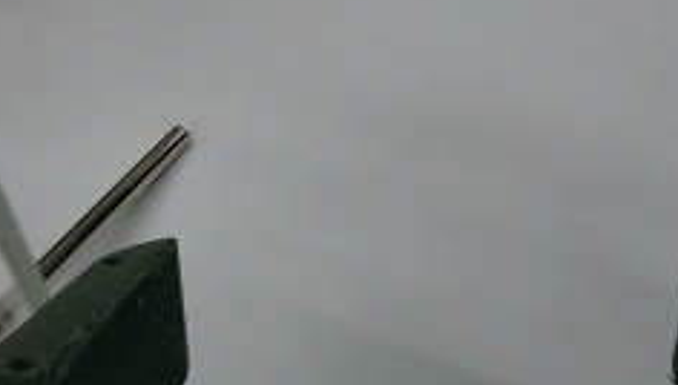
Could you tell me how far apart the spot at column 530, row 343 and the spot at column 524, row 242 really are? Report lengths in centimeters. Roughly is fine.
approximately 3 centimeters
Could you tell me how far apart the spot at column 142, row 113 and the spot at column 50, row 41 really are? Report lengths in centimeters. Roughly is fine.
approximately 4 centimeters
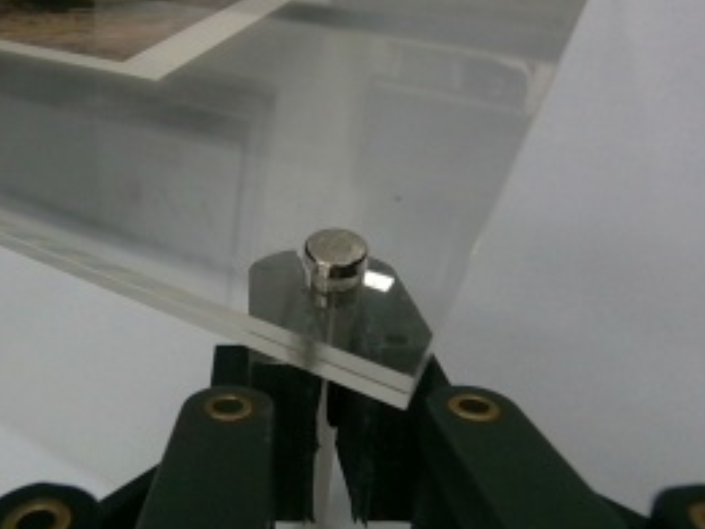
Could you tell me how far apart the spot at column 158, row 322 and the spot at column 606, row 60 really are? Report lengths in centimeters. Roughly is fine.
approximately 17 centimeters
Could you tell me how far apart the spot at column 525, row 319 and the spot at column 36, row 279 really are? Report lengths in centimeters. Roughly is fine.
approximately 13 centimeters
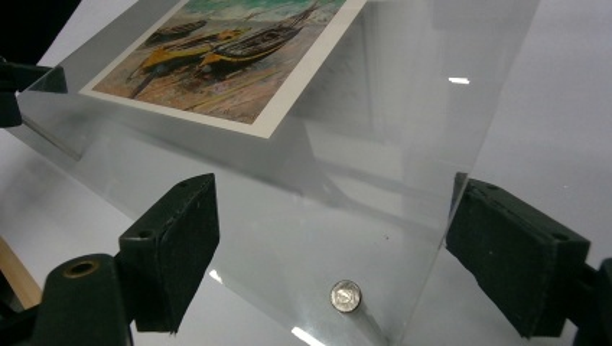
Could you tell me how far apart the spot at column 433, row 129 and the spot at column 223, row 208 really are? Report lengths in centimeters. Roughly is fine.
approximately 13 centimeters
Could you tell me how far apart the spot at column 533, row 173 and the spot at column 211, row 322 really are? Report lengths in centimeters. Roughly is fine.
approximately 17 centimeters
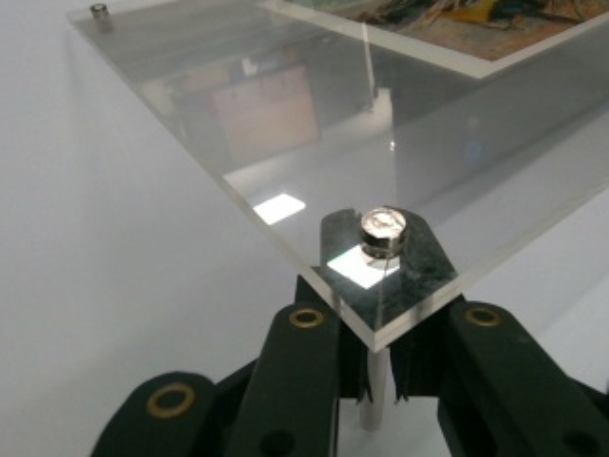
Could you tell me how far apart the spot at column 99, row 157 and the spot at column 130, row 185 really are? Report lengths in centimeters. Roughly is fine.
approximately 2 centimeters
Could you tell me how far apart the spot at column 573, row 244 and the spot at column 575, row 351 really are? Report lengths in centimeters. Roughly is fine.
approximately 4 centimeters
